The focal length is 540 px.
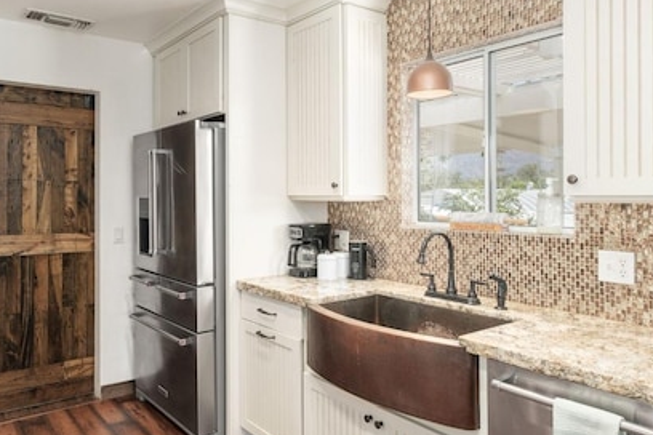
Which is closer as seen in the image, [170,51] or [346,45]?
[346,45]

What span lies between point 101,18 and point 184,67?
0.57 meters

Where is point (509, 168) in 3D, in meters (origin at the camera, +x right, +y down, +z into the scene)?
(0.84, -0.23, 2.62)

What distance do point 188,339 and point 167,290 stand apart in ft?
1.15

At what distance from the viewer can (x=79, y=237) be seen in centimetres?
358

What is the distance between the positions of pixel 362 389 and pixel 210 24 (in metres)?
2.16

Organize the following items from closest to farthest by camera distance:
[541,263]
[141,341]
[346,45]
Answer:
1. [541,263]
2. [346,45]
3. [141,341]

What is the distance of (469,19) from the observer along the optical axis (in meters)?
2.66

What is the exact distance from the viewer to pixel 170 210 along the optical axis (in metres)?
3.09

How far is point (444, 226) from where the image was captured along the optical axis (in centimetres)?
287

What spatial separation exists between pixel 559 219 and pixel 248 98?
5.58ft

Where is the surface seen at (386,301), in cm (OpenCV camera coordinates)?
(29, 41, 273)

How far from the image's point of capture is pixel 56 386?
11.5 ft

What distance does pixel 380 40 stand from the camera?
3.02 meters

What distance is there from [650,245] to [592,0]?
0.90 m

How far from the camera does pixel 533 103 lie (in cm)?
252

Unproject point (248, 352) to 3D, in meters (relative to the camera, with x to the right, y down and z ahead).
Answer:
(-0.43, 0.73, 2.93)

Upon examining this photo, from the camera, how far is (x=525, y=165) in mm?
2548

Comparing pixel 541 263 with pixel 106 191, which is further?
pixel 106 191

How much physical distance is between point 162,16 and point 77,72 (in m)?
0.74

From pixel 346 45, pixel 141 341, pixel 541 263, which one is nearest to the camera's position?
pixel 541 263

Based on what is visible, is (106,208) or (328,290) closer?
(328,290)

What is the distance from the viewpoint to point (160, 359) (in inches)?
129
